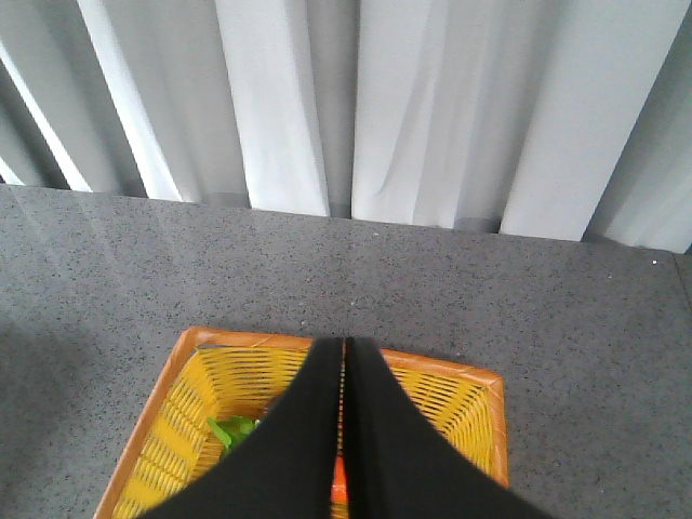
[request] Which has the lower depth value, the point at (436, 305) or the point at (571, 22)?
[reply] the point at (571, 22)
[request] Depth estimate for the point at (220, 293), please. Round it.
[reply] 59 centimeters
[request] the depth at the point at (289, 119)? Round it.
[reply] 55 centimeters
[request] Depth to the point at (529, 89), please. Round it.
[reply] 52 centimeters
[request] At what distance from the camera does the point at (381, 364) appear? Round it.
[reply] 10 centimeters
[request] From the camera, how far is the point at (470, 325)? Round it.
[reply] 57 centimeters
